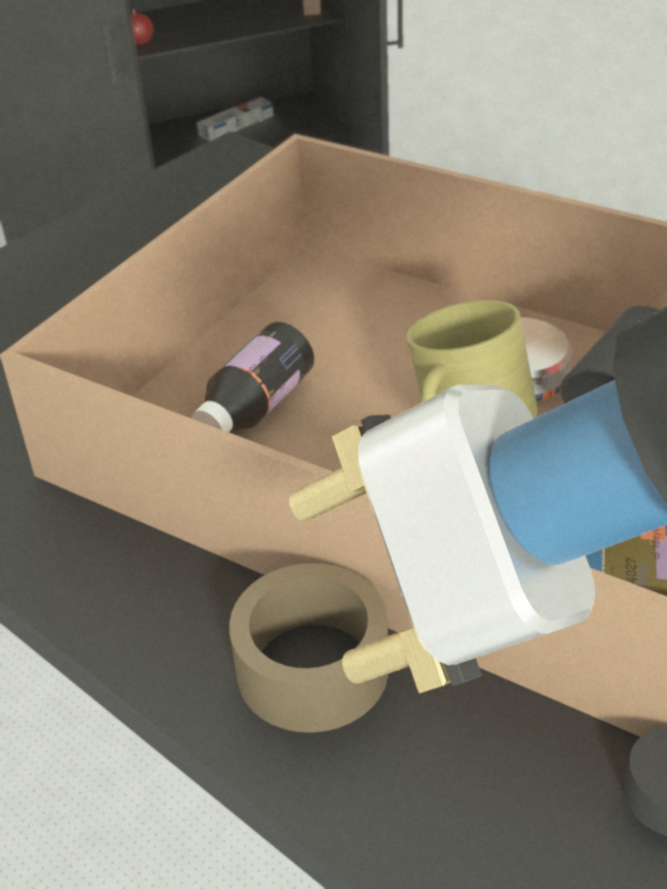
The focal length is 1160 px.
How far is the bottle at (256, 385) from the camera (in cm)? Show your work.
True size ≈ 5.2 cm
Edges: (230, 359), (275, 404)
Apparent size = √((275 − 230)² + (404 − 359)²) = 64 px
Distance = focal length × true size / apparent size = 1160 × 5.2 / 64 = 94.2 cm
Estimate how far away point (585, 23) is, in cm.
390.5
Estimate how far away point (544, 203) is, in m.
0.997
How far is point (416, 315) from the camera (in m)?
1.073
